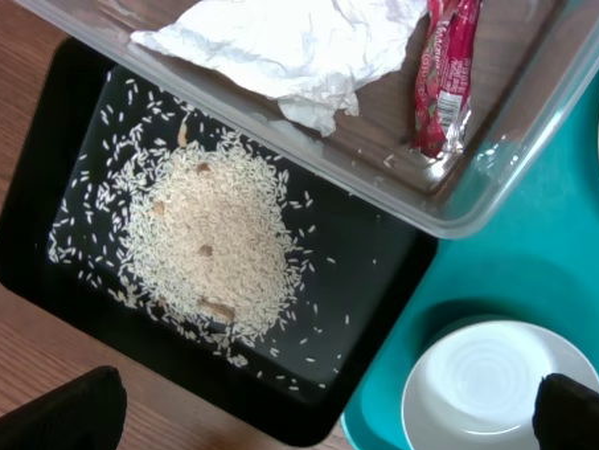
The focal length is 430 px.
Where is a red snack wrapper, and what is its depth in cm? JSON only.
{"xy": [443, 78], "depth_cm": 24.1}
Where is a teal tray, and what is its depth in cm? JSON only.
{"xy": [556, 269], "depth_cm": 29.1}
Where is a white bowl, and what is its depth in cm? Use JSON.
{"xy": [479, 372], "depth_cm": 30.4}
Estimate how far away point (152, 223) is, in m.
0.32
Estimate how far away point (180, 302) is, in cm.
32.9
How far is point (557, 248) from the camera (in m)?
0.29
